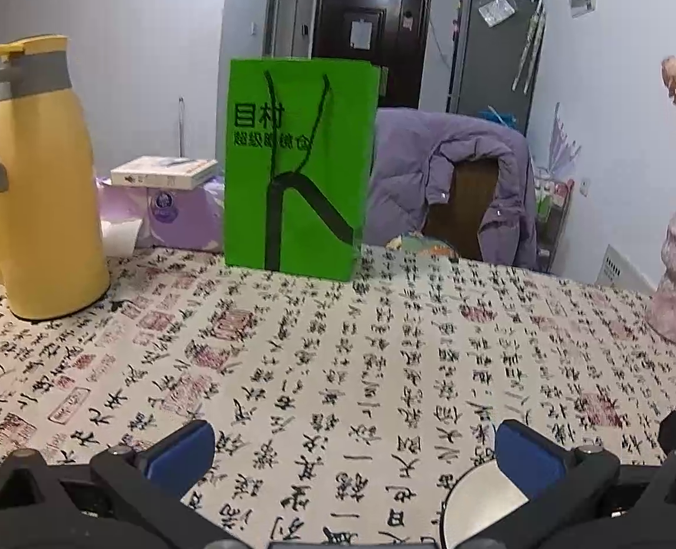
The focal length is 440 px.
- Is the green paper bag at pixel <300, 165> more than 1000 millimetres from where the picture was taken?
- No
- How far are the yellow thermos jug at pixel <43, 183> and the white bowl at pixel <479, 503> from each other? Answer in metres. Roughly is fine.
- The direct distance between the yellow thermos jug at pixel <43, 183> and the white bowl at pixel <479, 503> works out to 0.48 metres.
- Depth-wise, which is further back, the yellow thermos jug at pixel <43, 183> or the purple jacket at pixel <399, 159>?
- Of the yellow thermos jug at pixel <43, 183> and the purple jacket at pixel <399, 159>, the more remote from the camera is the purple jacket.
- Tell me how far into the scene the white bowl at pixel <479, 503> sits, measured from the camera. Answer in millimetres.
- The distance between the lens and the white bowl at pixel <479, 503> is 219 millimetres.
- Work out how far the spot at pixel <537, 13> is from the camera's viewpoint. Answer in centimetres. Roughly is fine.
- Along the camera's viewing axis, the spot at pixel <537, 13> is 245 centimetres out.
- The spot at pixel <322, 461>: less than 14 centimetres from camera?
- No
